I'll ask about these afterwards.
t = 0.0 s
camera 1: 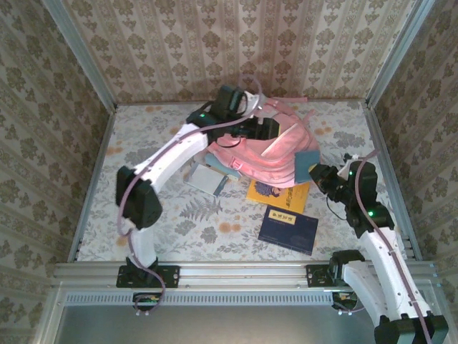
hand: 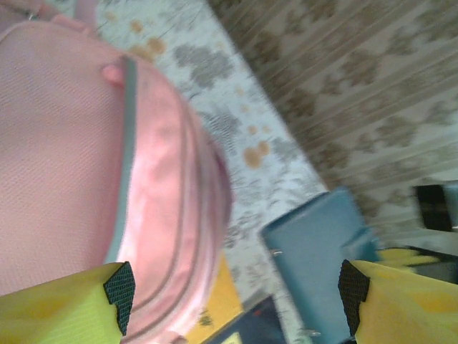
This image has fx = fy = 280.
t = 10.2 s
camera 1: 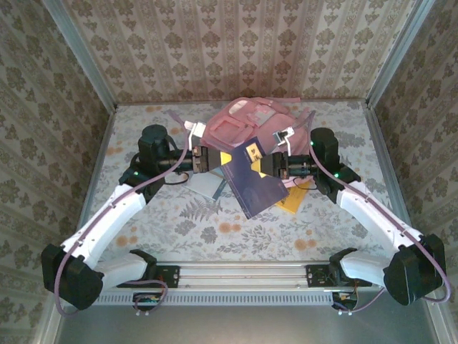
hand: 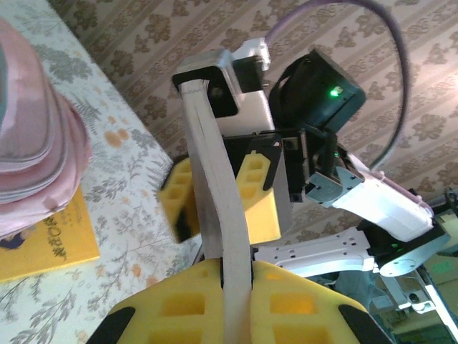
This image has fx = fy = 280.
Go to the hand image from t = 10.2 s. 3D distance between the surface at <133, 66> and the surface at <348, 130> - 57.8 cm
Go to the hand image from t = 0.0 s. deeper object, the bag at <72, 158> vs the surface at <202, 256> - The surface at <202, 256>
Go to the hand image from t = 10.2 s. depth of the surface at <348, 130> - 69.4 cm
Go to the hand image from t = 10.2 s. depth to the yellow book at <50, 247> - 35.8 cm
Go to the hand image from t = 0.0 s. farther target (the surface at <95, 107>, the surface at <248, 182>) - The surface at <248, 182>
